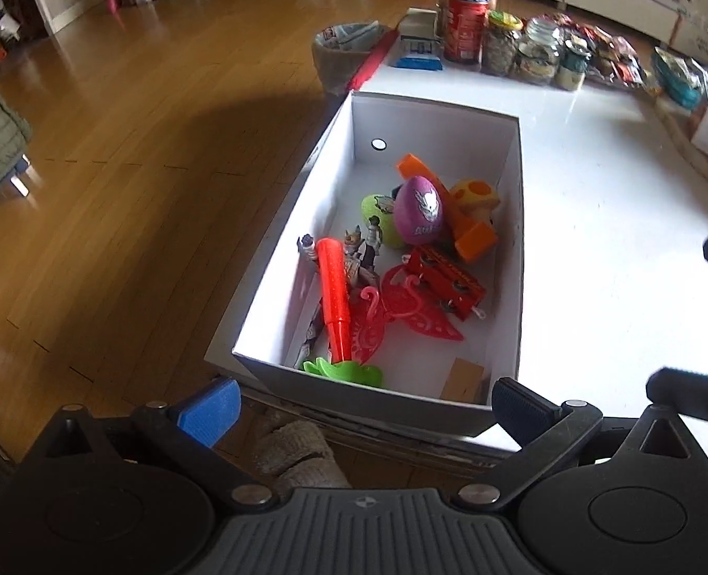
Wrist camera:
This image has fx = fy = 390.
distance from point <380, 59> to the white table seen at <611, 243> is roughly 0.54 m
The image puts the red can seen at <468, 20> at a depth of 0.57 m.
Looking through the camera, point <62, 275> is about 0.84 m away.
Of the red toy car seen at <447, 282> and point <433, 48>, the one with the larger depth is point <433, 48>.
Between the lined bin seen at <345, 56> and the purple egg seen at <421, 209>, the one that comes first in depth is the purple egg.
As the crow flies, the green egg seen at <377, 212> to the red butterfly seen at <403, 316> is 0.12 m.
